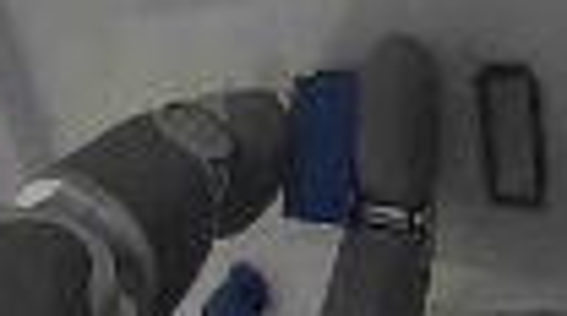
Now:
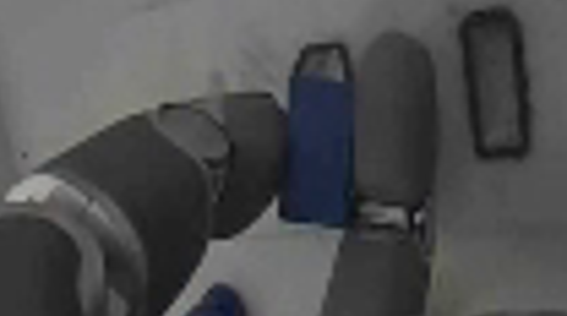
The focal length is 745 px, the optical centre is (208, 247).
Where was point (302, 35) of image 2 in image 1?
[316, 59]
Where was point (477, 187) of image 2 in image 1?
[492, 225]
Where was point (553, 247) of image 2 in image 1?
out of view
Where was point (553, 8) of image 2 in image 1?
out of view
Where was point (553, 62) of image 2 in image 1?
out of view
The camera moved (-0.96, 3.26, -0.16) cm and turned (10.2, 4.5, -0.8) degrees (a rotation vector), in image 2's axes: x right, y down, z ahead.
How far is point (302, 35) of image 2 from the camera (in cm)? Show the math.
In image 1: (316, 59)
Lens distortion: too large to triangulate
Depth by eye ~ 15.5 cm
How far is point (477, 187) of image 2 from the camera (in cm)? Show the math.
In image 1: (492, 225)
Lens distortion: too large to triangulate
Depth by eye ~ 14.6 cm
